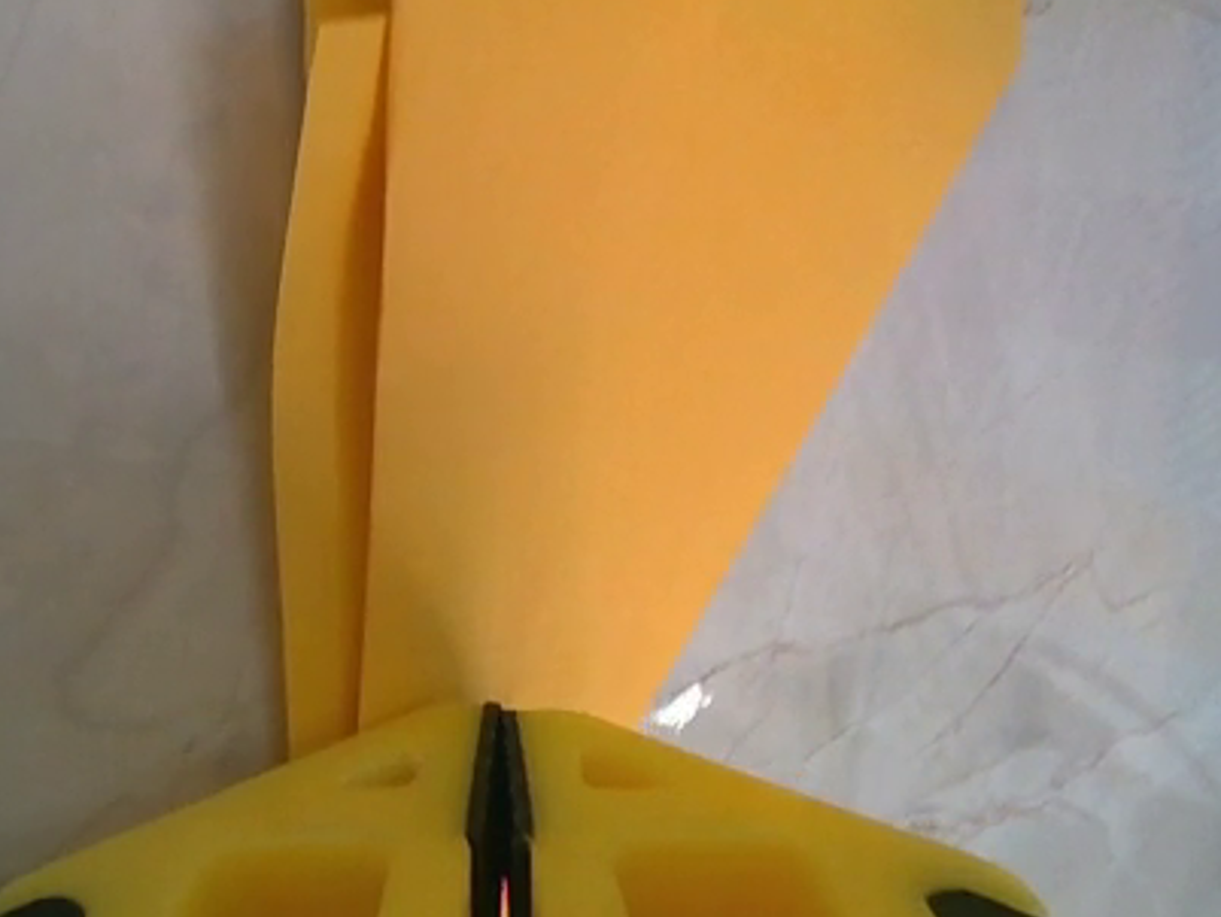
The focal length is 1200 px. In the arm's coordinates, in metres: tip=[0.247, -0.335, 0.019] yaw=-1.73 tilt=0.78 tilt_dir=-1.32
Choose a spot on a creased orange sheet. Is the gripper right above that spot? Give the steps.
Creased orange sheet: at (703, 25)
Spot straight below the gripper: (468, 754)
Offset right in the image ≈ 0.024 m
Offset up in the image ≈ 0.058 m
Image right, in the arm's axes = (cos(yaw), sin(yaw)) = (cos(-1.73), sin(-1.73)) = (-0.159, -0.987)
Image up, in the arm's axes = (-sin(yaw), cos(yaw)) = (0.987, -0.159)
Move = offset right * image right + offset up * image up = 0.024 * (-0.159, -0.987) + 0.058 * (0.987, -0.159) = (0.053, -0.033) m
Target = tip + move = (0.247, -0.335) + (0.053, -0.033) = (0.300, -0.368) m
Distance to move = sqrt(0.053^2 + (-0.033)^2) = 0.062 m
Lined up (within 0.02 m)? 0.062 >= 0.02, so no
